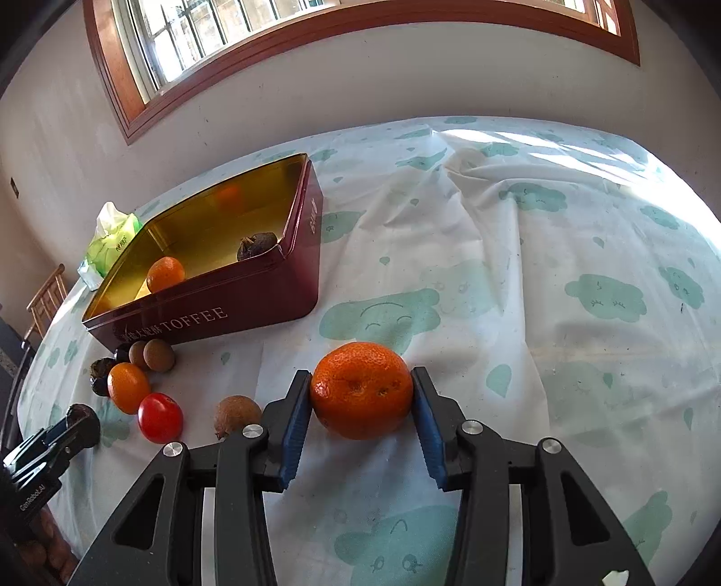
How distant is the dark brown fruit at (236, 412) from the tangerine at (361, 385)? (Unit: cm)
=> ~6.4 centimetres
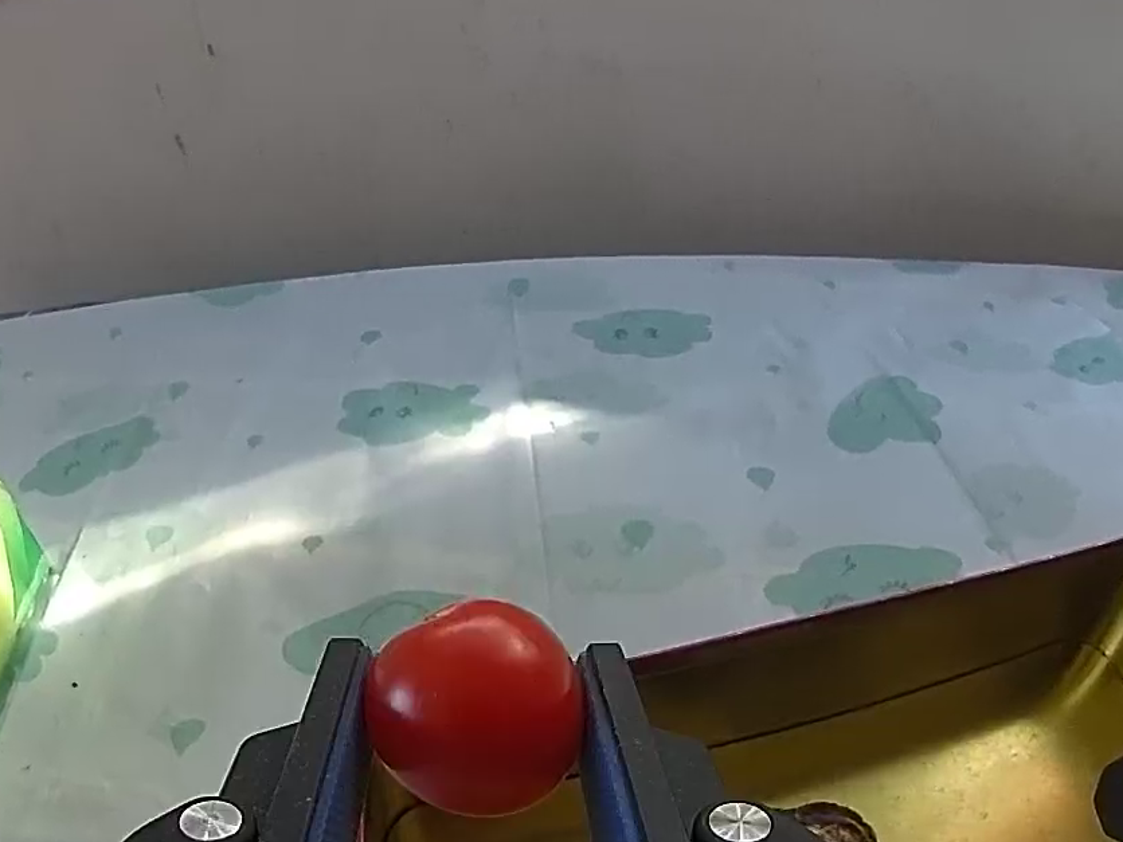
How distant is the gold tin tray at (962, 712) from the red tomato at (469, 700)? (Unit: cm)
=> ~18.7 centimetres
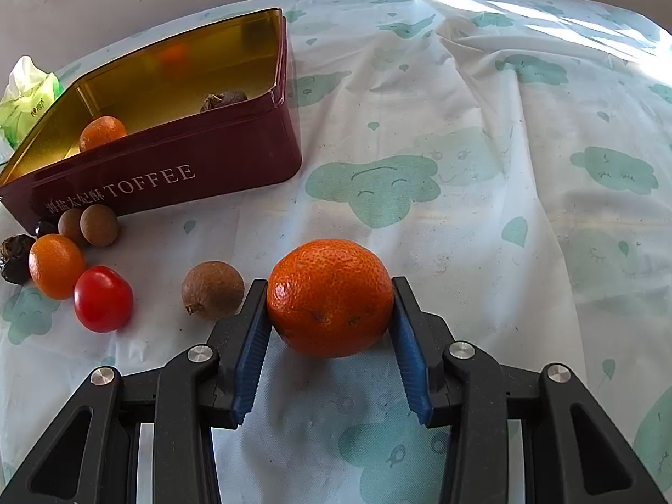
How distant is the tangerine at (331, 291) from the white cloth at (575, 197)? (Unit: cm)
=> ~13.8 centimetres
